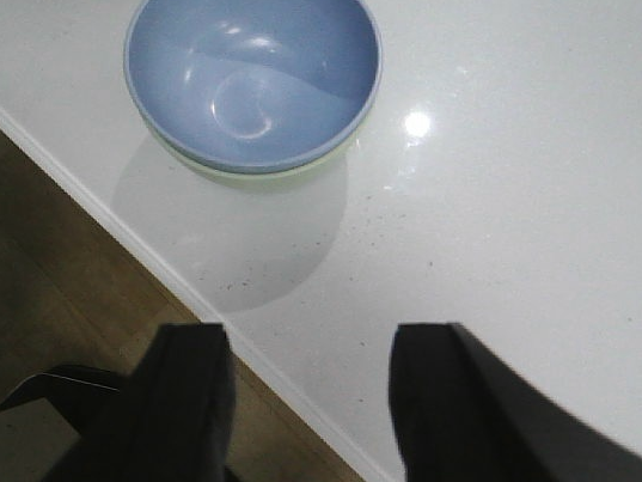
Camera distance of pixel 133,278? Measure in cm.
Answer:
roughly 111.0 cm
Camera distance of pixel 104,123? Measure in cm.
Answer:
roughly 36.8 cm
Camera distance of pixel 313,465? Measure in cm.
Answer:
roughly 98.9 cm
